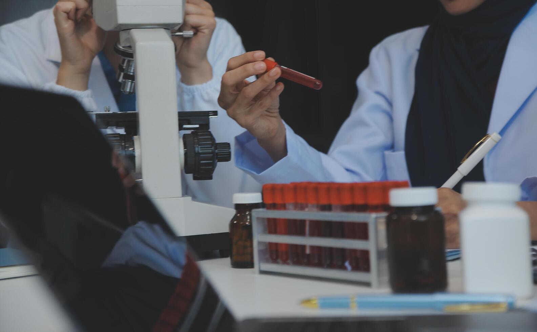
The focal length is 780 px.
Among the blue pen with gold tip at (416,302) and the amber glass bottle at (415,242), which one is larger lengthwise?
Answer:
The blue pen with gold tip
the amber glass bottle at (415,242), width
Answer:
Approximately 0.043 metres
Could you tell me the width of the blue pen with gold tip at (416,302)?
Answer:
Approximately 0.010 metres
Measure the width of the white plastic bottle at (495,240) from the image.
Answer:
Approximately 0.049 metres
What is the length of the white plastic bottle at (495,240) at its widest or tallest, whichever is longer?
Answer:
Approximately 0.080 metres
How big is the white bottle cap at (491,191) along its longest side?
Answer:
Approximately 0.042 metres
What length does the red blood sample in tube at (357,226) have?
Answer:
Approximately 0.073 metres
